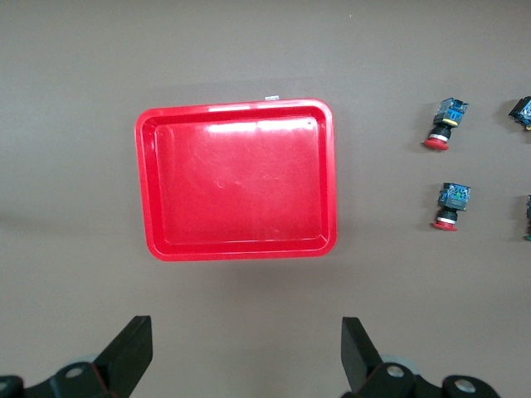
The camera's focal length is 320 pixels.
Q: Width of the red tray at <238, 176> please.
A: 0.330 metres.
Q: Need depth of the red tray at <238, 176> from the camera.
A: 0.565 metres.
